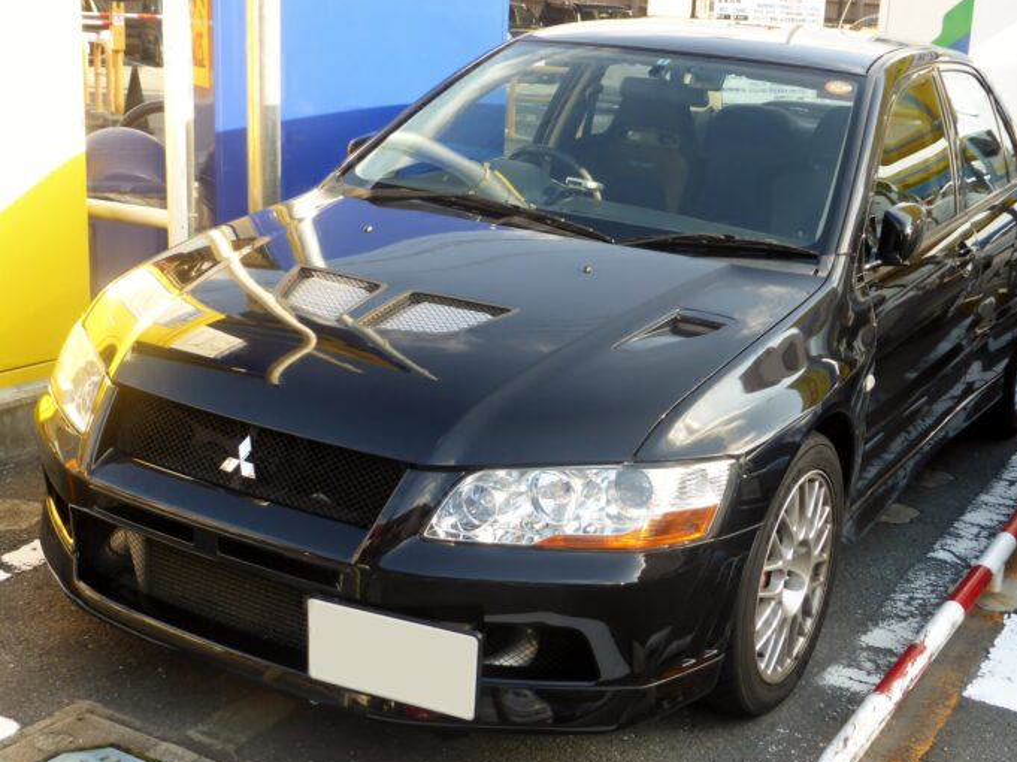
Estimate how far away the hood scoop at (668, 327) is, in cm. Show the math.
Endpoints: (622, 341), (728, 323)
Actual span ≈ 21.3 cm
Apparent span = √((728 - 622)² + (341 - 323)²) = 108 px
Focal length ≈ 1320 px
Distance = focal length × actual span / apparent span = 1320 × 21.3 / 108 = 260.3 cm
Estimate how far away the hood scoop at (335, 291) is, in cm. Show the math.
Endpoints: (281, 295), (378, 286)
Actual span ≈ 21.1 cm
Apparent span = √((378 - 281)² + (295 - 286)²) = 97 px
Distance = focal length × actual span / apparent span = 1320 × 21.1 / 97 = 287.1 cm
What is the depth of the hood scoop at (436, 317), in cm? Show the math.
Endpoints: (363, 323), (510, 310)
Actual span ≈ 30.2 cm
Apparent span = √((510 - 363)² + (323 - 310)²) = 148 px
Distance = focal length × actual span / apparent span = 1320 × 30.2 / 148 = 269.4 cm
